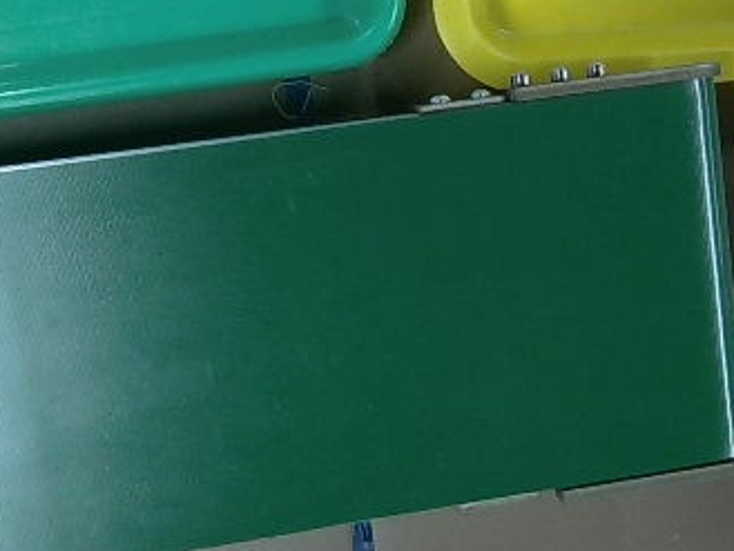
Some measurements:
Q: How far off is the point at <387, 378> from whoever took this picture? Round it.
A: approx. 39 centimeters
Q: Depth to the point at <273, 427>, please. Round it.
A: approx. 39 centimeters
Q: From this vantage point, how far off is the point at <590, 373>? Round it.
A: approx. 39 centimeters
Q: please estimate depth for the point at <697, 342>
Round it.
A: approx. 39 centimeters
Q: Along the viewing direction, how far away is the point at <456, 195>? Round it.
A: approx. 38 centimeters
